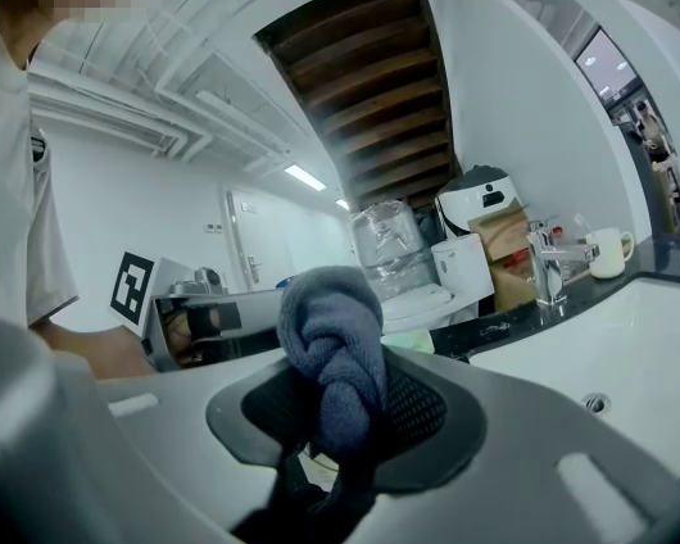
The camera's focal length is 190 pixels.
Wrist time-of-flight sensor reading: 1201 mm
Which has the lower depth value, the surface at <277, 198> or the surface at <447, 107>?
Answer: The surface at <447, 107> sits closer.
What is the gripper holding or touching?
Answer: A bunched blue-grey cloth
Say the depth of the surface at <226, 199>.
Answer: 2.02 m from the camera.
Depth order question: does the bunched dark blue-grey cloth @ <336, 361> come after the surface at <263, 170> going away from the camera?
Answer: No.
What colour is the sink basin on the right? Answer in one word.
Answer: White
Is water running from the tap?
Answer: No, it isn't running.
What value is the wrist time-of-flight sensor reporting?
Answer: The wrist time-of-flight sensor is reporting 1201 mm.
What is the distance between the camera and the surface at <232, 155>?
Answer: It's 2.04 m away.
